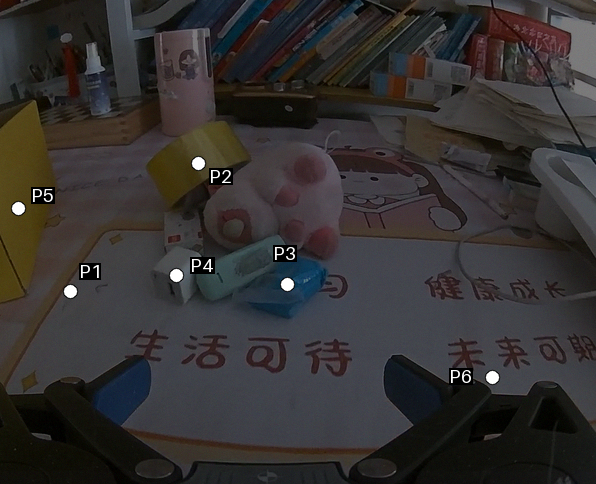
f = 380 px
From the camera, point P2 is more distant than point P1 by 4 cm.
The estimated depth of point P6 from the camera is 20 cm.
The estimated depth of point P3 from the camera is 23 cm.
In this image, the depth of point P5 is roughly 25 cm.
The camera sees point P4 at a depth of 23 cm.
